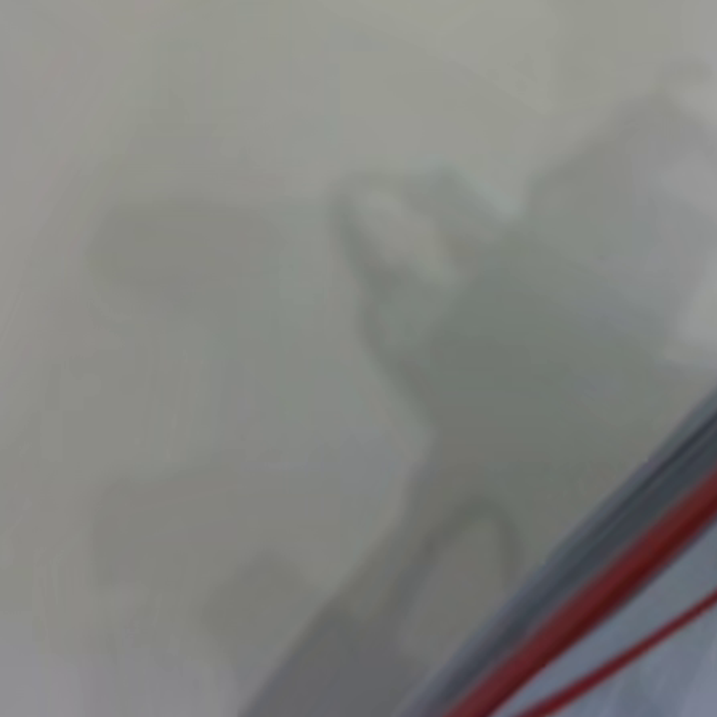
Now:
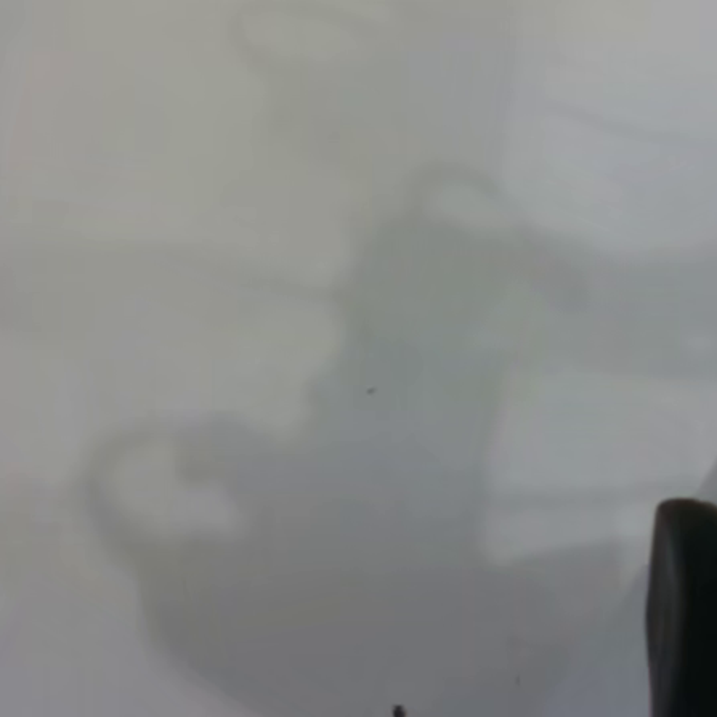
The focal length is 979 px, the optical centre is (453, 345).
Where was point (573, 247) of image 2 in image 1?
out of view
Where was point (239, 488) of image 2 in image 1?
[482, 313]
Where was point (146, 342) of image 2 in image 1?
[418, 172]
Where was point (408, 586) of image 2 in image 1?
[619, 435]
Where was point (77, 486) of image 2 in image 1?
[350, 276]
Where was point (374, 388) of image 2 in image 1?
[607, 260]
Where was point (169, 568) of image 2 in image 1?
[417, 362]
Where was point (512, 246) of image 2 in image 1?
out of view
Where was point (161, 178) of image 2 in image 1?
[444, 37]
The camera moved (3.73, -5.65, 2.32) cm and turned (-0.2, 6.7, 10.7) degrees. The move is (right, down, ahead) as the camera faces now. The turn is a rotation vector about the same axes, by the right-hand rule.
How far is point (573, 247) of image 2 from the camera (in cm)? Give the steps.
Match in image 1: out of view, so can't triangulate
Depth by eye ~ 44.7 cm
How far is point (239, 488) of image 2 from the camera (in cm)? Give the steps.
Match in image 1: (482, 313)
Lens distortion: small
With the camera's turn undone = (482, 313) rotated by (0.2, -6.7, -10.7) degrees = (361, 315)
Parallax in y = 315 - 488 = -173 px
Pixels from centre = 315 - 345 = -30 px
Depth = (focal length * move down - pixels from centre * move ahead) / parallax = (979 * (-5.65) - (-30) * 2.32) / (-173) = (-5531.35 - (-69.6)) / (-173) = -5461.75 / (-173) = 31.6 cm
